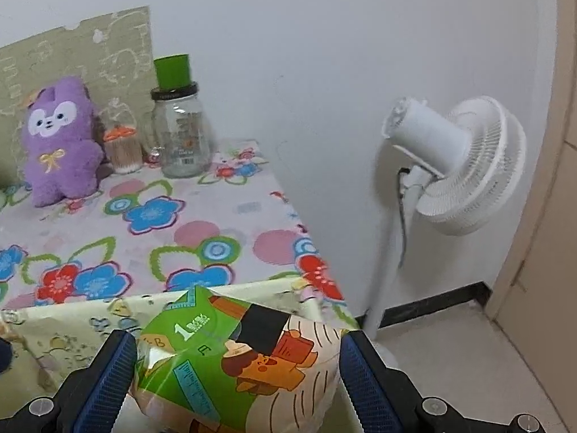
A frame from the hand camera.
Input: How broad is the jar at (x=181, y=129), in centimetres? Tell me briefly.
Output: The estimated width of the jar at (x=181, y=129) is 7.6 centimetres.
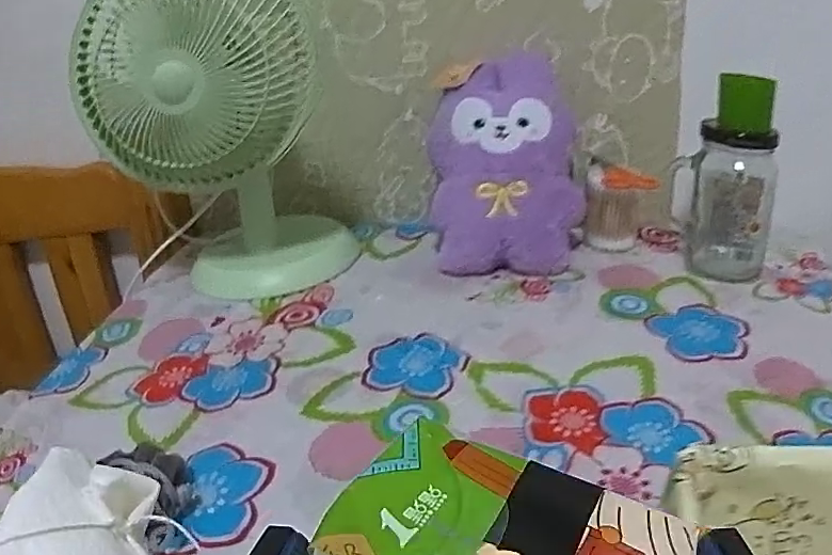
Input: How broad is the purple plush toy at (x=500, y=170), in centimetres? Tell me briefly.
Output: The estimated width of the purple plush toy at (x=500, y=170) is 13.0 centimetres.
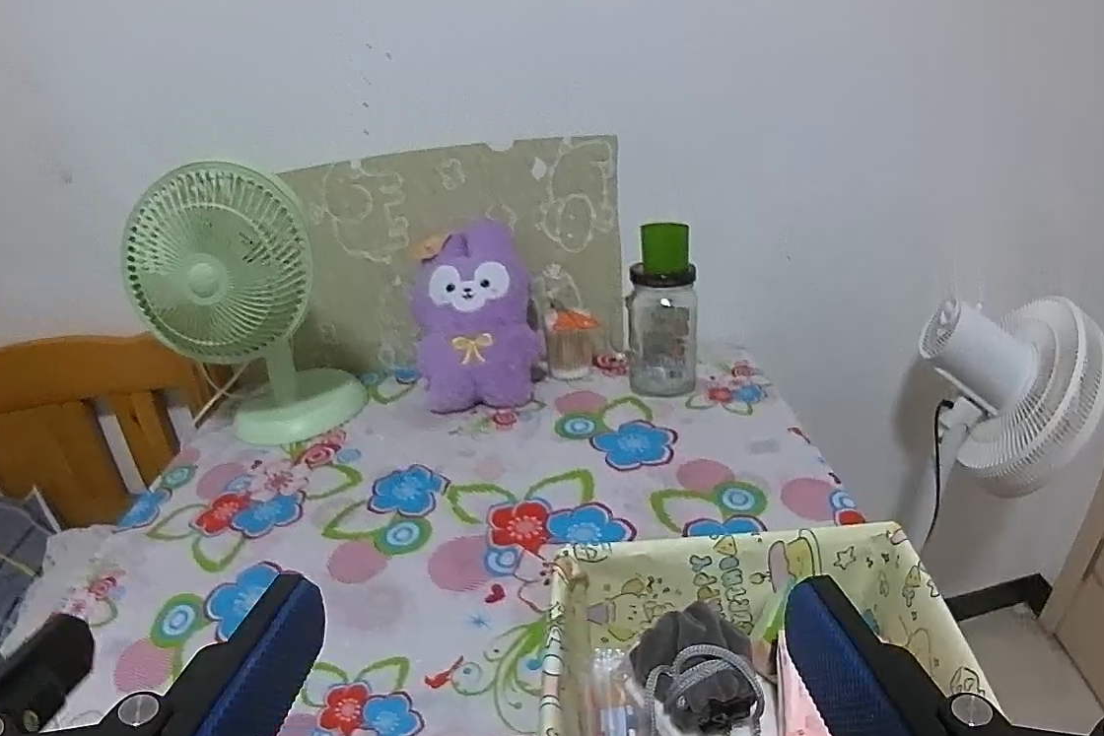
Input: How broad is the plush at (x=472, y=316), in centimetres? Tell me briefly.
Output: The estimated width of the plush at (x=472, y=316) is 12.8 centimetres.
